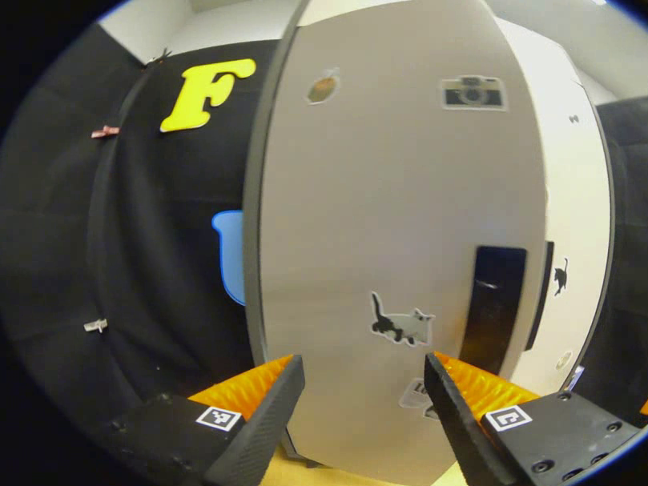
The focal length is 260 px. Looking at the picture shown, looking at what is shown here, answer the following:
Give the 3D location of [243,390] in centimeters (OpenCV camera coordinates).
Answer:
(-4.2, 8.0, 10.1)

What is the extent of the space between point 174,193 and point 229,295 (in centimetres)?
36.5

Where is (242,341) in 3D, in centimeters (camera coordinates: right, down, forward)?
(-24.9, 32.4, 67.7)

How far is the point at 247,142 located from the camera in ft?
2.086

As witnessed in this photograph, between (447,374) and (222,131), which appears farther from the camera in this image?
(222,131)

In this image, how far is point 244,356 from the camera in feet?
2.237

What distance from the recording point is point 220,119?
2.067 feet

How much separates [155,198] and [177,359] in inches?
22.91

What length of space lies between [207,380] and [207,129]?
0.898 m

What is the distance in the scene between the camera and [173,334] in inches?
26.49

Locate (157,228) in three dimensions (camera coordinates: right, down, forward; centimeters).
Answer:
(-49.7, -4.3, 64.0)

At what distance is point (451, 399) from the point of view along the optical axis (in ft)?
0.272

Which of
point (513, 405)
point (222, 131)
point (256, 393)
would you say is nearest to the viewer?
point (513, 405)

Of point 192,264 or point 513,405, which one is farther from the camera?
point 192,264

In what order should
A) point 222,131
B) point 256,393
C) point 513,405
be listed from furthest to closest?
1. point 222,131
2. point 256,393
3. point 513,405

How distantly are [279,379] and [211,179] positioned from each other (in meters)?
0.659

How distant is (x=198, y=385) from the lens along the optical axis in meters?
0.693

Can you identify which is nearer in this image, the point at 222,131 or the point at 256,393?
the point at 256,393

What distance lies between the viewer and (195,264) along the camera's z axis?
658 mm

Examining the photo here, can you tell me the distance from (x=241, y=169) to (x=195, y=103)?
0.330 m

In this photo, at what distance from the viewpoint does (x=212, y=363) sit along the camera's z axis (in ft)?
2.242

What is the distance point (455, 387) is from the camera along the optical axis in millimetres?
92

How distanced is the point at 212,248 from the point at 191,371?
19.83 inches
